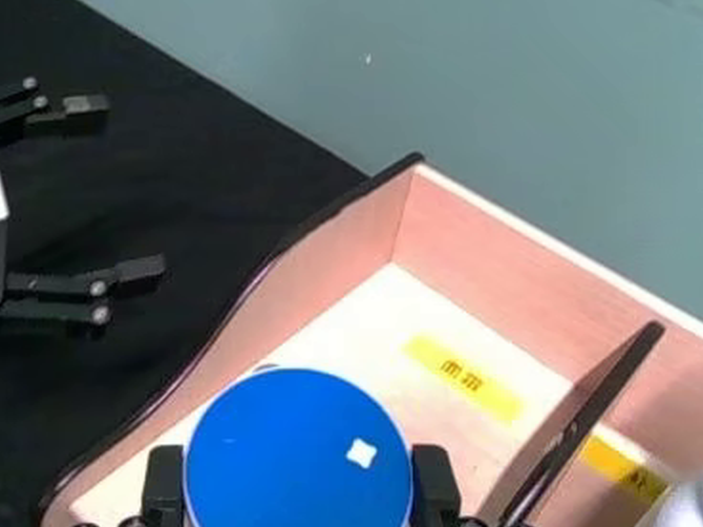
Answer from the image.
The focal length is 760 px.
* **sensor-to-spot at pixel [535, 289] distance:** 297 mm.
* **sensor-to-spot at pixel [371, 142] distance:** 527 mm.
* **sensor-to-spot at pixel [172, 56] distance:** 617 mm.
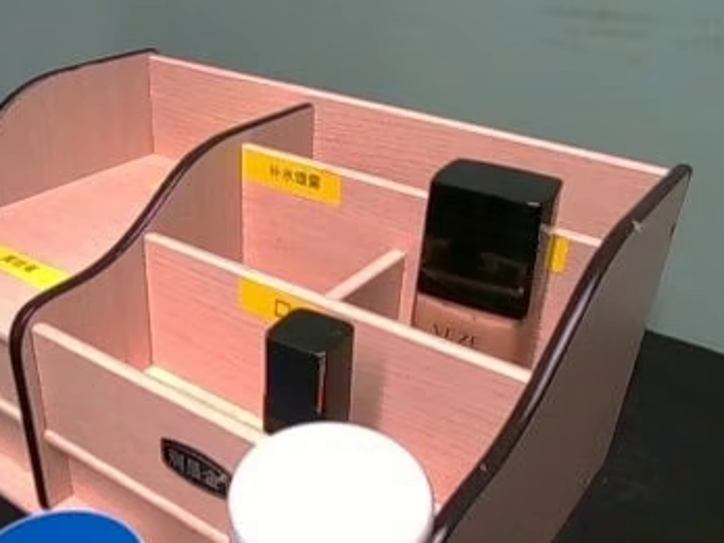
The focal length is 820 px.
* **sensor-to-spot at pixel [430, 508] distance:** 137 mm.
* **sensor-to-spot at pixel [566, 362] distance:** 242 mm.
* **sensor-to-spot at pixel [457, 464] distance:** 266 mm.
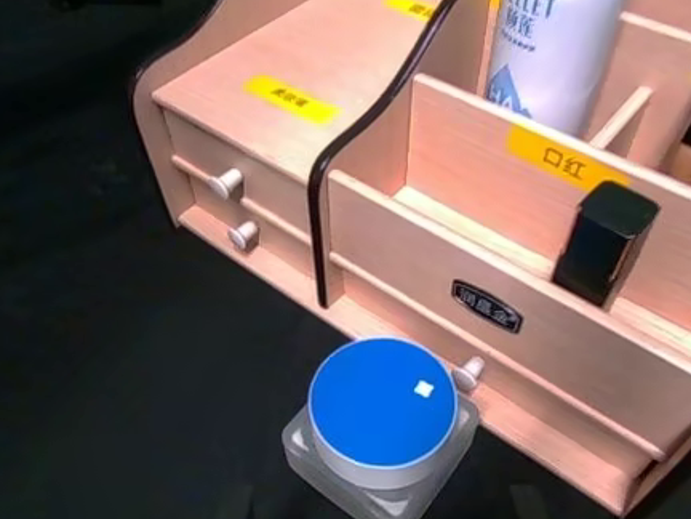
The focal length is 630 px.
* **sensor-to-spot at pixel [82, 204] distance:** 378 mm.
* **sensor-to-spot at pixel [600, 420] distance:** 228 mm.
* **sensor-to-spot at pixel [279, 271] distance:** 331 mm.
